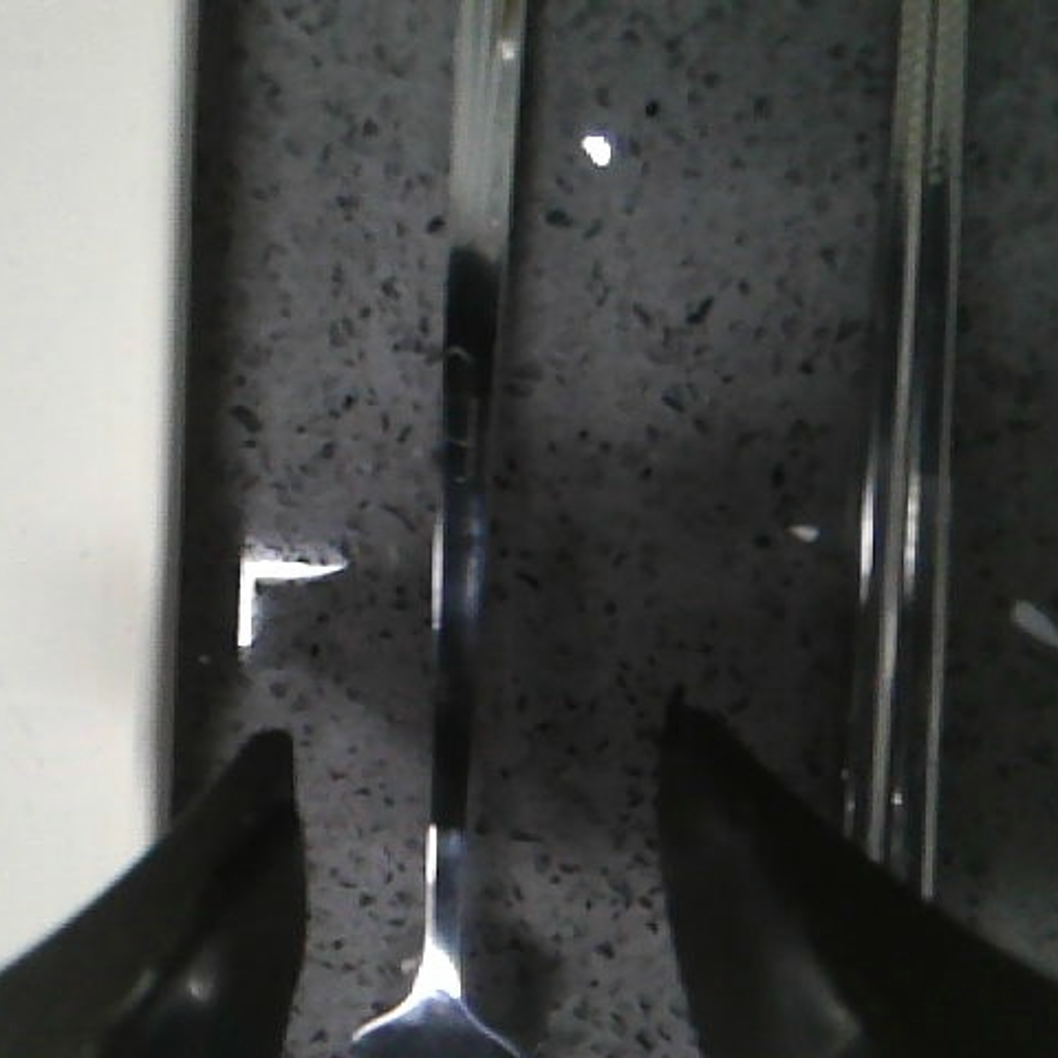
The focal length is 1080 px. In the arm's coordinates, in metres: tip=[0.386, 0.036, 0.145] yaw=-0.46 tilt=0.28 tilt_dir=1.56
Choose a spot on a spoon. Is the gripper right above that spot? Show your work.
Spoon: pixel (435, 1023)
Going straight down, the gripper lands at: (514, 711)
Error right in the image: about -0.013 m
Error up in the image: about -0.046 m
Image right, in the arm's axes = (cos(yaw), sin(yaw)) = (cos(-0.46), sin(-0.46)) = (0.896, -0.444)
Image up, in the arm's axes = (-sin(yaw), cos(yaw)) = (0.444, 0.896)
Move = error right * image right + error up * image up = -0.013 * (0.896, -0.444) + (-0.046) * (0.444, 0.896) = (-0.032, -0.035) m
Goal = tip + move = (0.386, 0.036) + (-0.032, -0.035) = (0.354, 0.001) m
Length of the move = sqrt((-0.032)^2 + (-0.035)^2) = 0.047 m
Lined up (within 0.02 m)? 0.047 >= 0.02, so no
